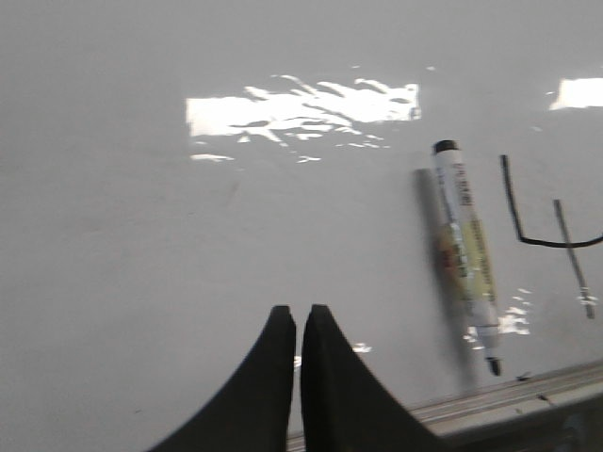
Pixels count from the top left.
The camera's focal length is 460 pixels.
So is pixel (15, 311) further from the camera than 0.3 metres, would you say? (yes/no)
=> no
What distance is there between pixel (94, 377) and pixel (175, 46)?
=> approx. 0.171 metres
What's the distance from my viewpoint to pixel (263, 282)?
=> approx. 0.237 metres
does pixel (266, 388) sit further than 0.05 metres away from the lens
(yes/no)
=> yes
Depth estimate for pixel (94, 377), please.
=> approx. 0.209 metres
How far are pixel (266, 388) and pixel (565, 283) from each other?
=> approx. 0.267 metres
